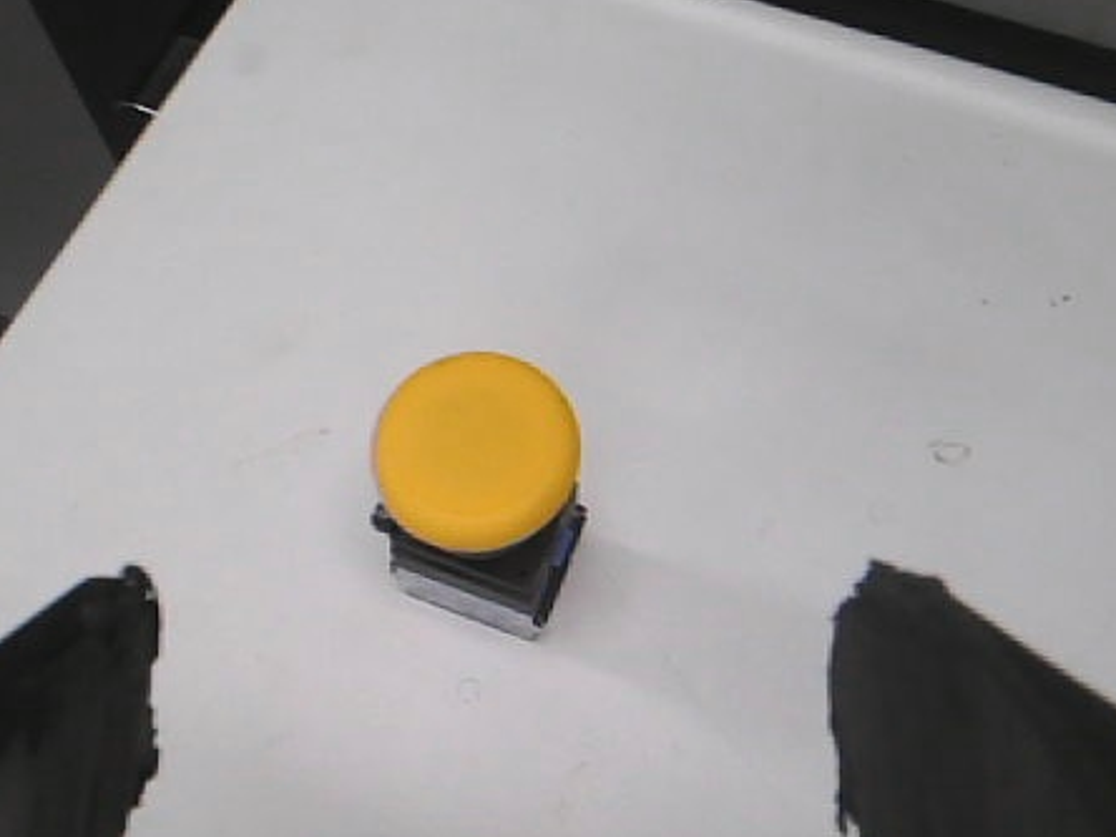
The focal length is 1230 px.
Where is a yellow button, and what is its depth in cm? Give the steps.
Position in the image: (476, 451)
Endpoints: (375, 452), (579, 452)
Apparent size = 579 - 375 = 204 px
True size ≈ 3.7 cm
Distance from the camera = focal length × true size / apparent size = 1230 × 3.7 / 204 = 22.3 cm
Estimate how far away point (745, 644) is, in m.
0.279
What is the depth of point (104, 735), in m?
0.102
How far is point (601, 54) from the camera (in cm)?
35.6
